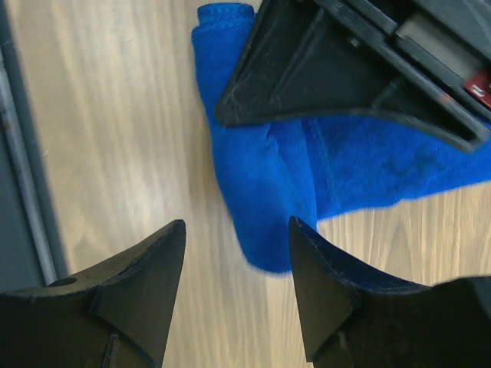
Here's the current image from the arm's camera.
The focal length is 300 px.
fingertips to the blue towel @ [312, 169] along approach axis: 6.0 cm.
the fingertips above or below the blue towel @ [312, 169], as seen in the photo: Below.
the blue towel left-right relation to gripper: Right.
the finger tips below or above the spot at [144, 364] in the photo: Above.
